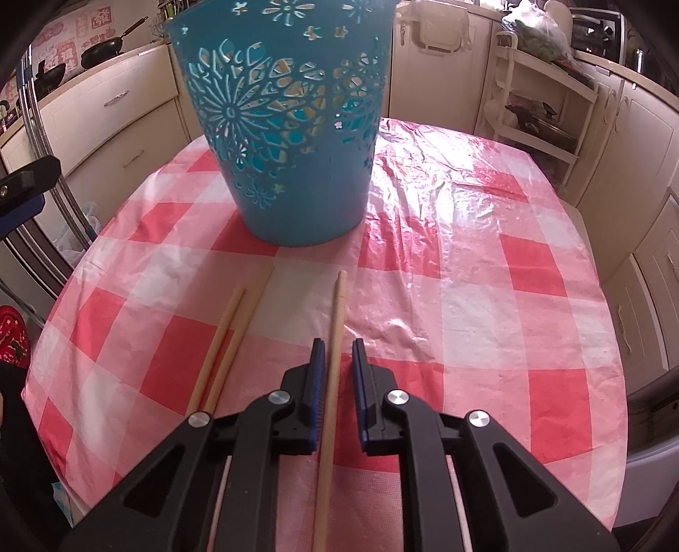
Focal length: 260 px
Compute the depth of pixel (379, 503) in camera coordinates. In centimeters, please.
Roughly 8.3 cm.

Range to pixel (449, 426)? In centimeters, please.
Roughly 6.3 cm.

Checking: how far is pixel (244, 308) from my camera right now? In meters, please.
Roughly 0.147 m.

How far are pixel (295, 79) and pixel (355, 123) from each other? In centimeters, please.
Roughly 4.2 cm.

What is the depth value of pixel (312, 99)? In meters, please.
Roughly 0.093 m.

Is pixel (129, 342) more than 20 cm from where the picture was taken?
Nope.

